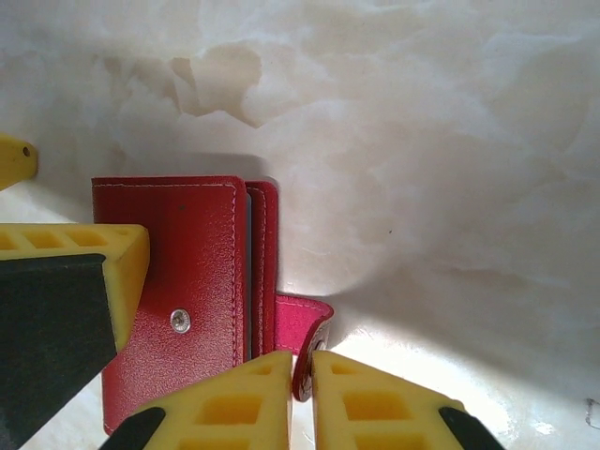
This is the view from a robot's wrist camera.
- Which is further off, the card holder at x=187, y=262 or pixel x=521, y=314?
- The farther one is the card holder at x=187, y=262.
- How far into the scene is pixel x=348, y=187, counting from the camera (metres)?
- I'd say 0.120 m.
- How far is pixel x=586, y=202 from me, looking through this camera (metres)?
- Close to 0.096 m.
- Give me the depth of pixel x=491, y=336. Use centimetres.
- Depth: 10.9 cm.
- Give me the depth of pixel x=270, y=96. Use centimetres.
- Pixel x=270, y=96 sits about 12.7 cm away.
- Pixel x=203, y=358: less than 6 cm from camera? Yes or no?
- No.
